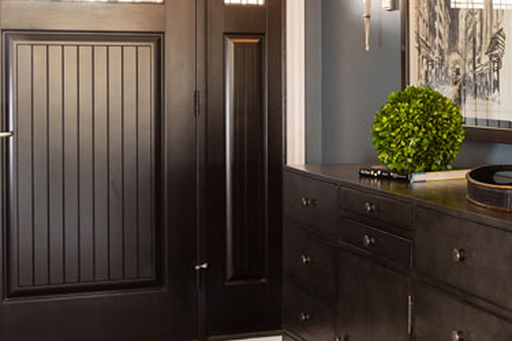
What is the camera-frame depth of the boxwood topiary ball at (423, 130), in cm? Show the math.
Opposite edges: (371, 130), (465, 130)
True size parallel to the image plane: about 29.0 cm
Size in pixels = 465 - 371 = 94 px
Focal length: about 1000 px
Depth = focal length * true size / size in pixels = 1000 * 29.0 / 94 = 308.5 cm
